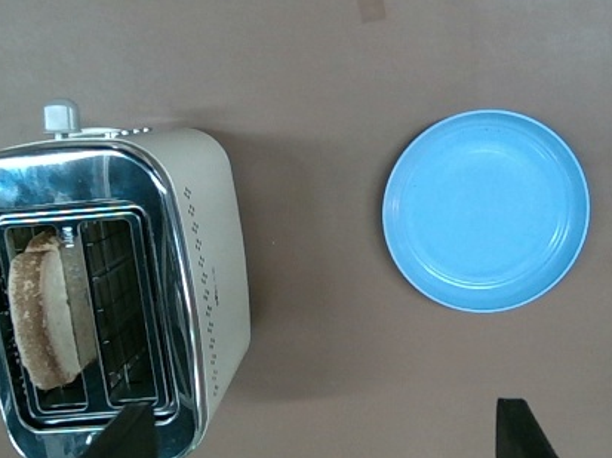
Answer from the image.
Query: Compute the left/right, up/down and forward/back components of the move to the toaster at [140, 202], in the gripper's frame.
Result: 144 mm to the left, 37 mm up, 229 mm forward
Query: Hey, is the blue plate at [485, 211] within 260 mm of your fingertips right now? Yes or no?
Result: No
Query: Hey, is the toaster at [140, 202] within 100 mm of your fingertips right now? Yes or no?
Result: No
